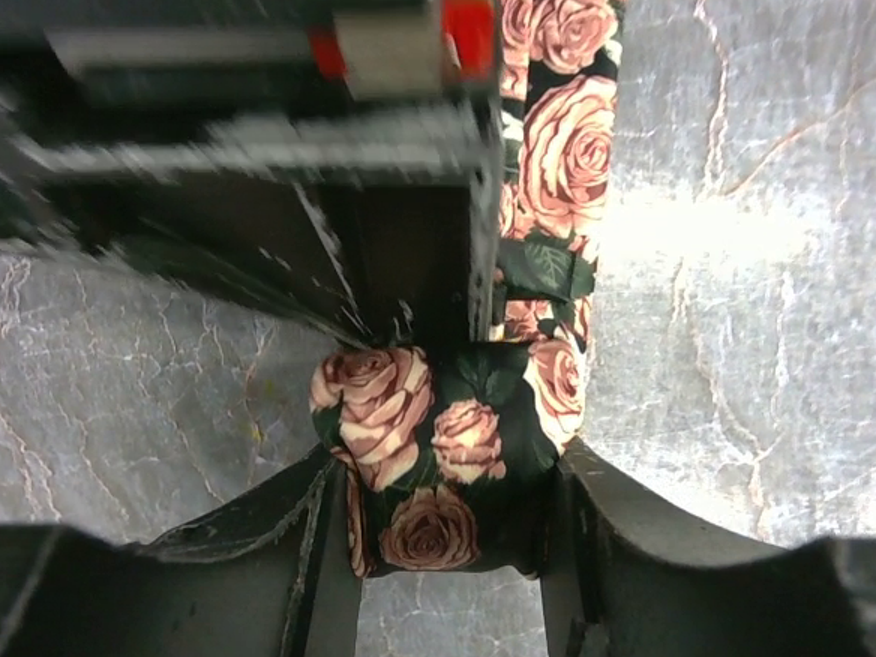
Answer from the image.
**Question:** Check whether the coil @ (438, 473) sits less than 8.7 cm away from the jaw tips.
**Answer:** Yes

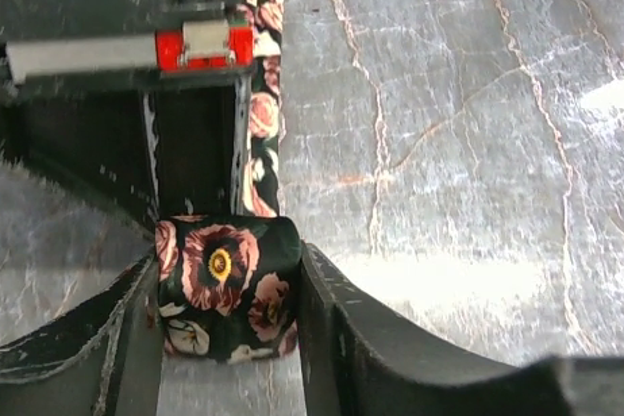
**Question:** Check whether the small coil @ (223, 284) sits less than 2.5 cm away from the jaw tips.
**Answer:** Yes

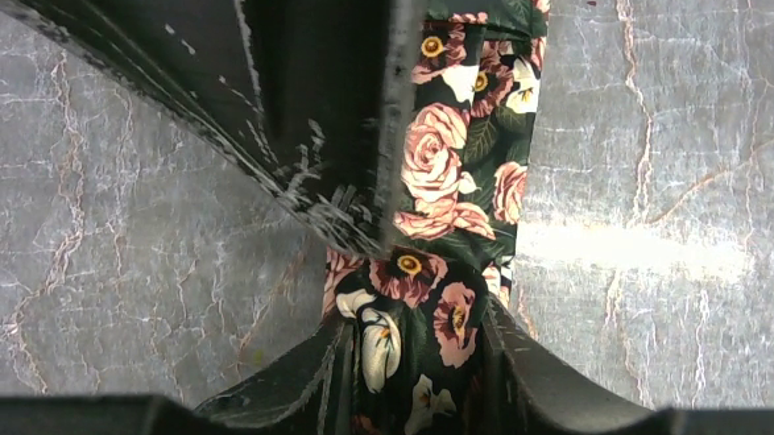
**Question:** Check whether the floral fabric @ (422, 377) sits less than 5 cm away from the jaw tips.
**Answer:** Yes

